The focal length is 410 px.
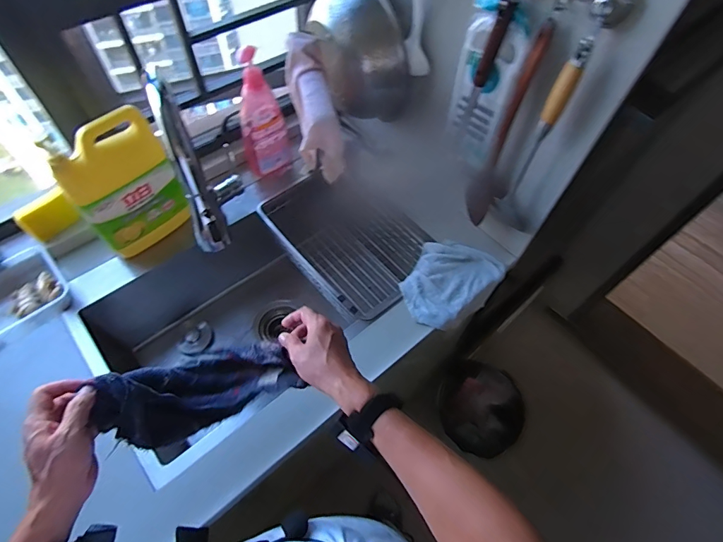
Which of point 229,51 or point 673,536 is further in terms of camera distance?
point 673,536

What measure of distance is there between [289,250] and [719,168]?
1.09m

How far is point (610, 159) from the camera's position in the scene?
120.8 centimetres

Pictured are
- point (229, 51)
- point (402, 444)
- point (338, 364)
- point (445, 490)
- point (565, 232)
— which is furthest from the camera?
point (565, 232)

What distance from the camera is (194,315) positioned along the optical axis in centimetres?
100.0

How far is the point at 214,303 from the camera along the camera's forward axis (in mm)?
1021

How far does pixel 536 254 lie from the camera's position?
1573 millimetres

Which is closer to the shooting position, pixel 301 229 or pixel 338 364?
pixel 338 364

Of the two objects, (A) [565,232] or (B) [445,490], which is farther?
(A) [565,232]

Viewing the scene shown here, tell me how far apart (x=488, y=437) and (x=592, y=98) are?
3.561ft

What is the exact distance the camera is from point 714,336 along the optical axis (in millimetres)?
1885

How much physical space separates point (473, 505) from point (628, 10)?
58.4 centimetres

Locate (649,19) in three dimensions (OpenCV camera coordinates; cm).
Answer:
(33.7, -29.5, 48.4)

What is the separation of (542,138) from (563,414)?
4.598 ft

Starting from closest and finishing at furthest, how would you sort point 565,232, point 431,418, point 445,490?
point 445,490 → point 431,418 → point 565,232

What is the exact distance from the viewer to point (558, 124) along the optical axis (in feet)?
2.08

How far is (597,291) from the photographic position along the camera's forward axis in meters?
1.50

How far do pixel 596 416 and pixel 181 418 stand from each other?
1.62 metres

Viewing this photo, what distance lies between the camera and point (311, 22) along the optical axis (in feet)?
2.61

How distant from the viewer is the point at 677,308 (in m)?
2.00

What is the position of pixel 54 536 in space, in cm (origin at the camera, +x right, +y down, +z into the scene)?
(-31.7, 27.5, 42.7)

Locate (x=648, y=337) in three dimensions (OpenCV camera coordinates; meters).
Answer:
(1.062, 0.247, 1.526)

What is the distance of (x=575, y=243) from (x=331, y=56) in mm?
1102
